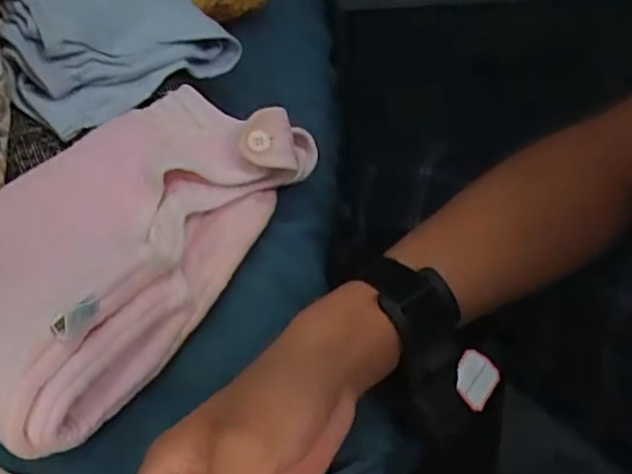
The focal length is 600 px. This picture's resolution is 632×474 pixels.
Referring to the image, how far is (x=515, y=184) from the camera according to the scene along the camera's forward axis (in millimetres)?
336

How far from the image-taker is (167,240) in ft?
1.184

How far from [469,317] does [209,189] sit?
7.00 inches

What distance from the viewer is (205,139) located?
1.326ft

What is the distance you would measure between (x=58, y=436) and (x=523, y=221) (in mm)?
264

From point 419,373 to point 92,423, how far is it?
0.561 feet

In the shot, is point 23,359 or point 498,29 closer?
point 23,359

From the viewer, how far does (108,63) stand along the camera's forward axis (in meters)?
0.433

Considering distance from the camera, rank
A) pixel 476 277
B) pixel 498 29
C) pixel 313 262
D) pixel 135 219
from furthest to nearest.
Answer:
pixel 498 29 > pixel 313 262 > pixel 135 219 > pixel 476 277

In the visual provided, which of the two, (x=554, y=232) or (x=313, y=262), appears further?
(x=313, y=262)

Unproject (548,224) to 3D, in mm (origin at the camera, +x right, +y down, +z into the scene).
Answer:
(126, -7, 341)

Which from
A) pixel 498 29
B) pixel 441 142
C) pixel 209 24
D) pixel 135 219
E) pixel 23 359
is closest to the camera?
pixel 23 359

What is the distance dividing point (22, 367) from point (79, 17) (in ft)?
0.889

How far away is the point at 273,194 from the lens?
0.416 metres

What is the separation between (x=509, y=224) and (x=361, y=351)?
0.365ft

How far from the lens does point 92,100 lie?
0.427 meters

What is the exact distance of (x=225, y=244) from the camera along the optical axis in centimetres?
38.3

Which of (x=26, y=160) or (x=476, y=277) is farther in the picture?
(x=26, y=160)

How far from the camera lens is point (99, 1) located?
1.482ft

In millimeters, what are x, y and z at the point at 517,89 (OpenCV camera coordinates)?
(281, -207, 870)

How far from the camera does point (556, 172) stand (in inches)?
13.46

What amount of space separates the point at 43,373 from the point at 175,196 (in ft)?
0.448

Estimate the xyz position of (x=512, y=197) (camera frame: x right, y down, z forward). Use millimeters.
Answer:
(104, -21, 332)
